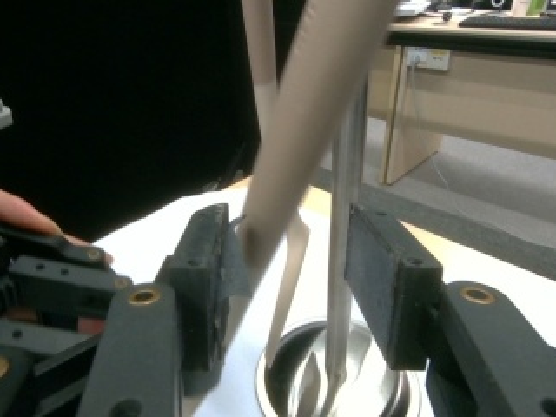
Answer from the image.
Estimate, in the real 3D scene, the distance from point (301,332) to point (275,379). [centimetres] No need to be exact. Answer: 6cm
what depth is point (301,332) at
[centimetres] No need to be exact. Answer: 38cm
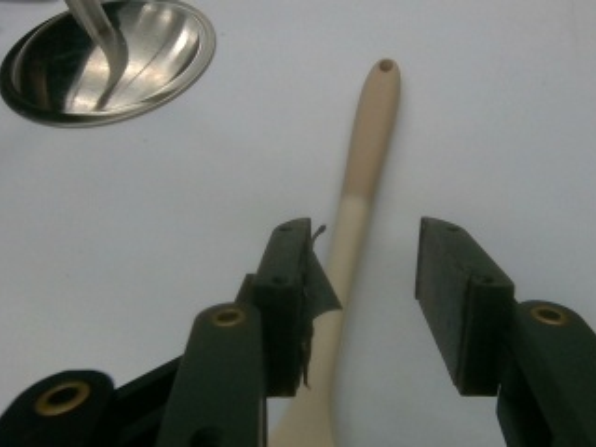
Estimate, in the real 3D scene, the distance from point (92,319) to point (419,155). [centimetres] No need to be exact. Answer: 19cm
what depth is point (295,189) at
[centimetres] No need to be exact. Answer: 22cm
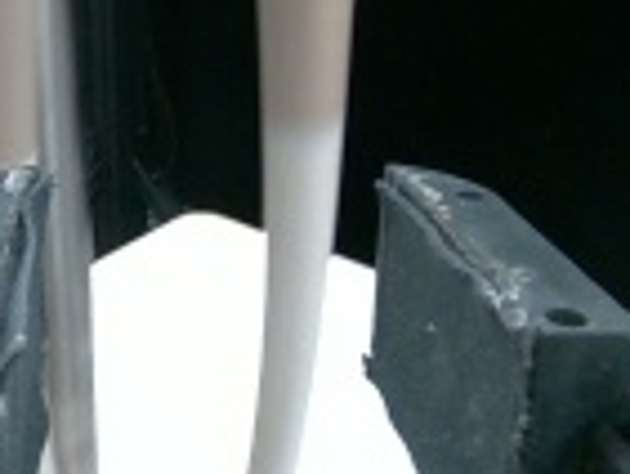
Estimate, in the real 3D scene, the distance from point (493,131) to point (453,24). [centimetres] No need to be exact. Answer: 14cm
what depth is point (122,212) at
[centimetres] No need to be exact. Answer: 171cm
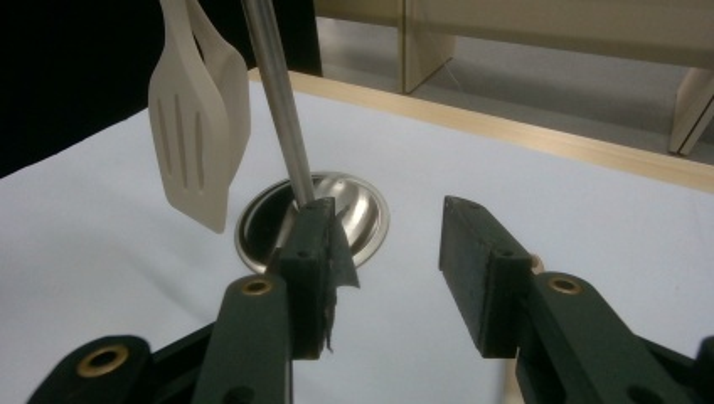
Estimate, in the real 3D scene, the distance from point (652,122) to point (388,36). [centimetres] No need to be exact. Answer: 165cm
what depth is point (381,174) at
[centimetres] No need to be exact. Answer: 40cm
